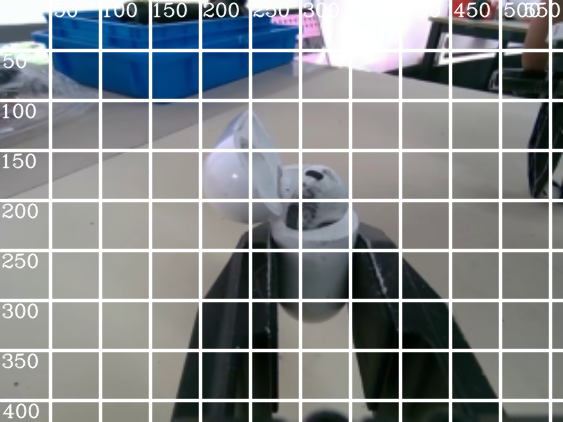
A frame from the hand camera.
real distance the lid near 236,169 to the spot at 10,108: 35 cm.
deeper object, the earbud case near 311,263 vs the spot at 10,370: The spot at 10,370.
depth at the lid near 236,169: 7 cm.
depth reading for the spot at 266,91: 48 cm.
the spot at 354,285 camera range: 8 cm.
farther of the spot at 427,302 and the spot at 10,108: The spot at 10,108.
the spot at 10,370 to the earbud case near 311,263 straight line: 13 cm.
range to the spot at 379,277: 7 cm.
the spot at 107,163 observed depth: 28 cm.
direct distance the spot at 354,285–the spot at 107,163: 26 cm.
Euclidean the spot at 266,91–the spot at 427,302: 46 cm.
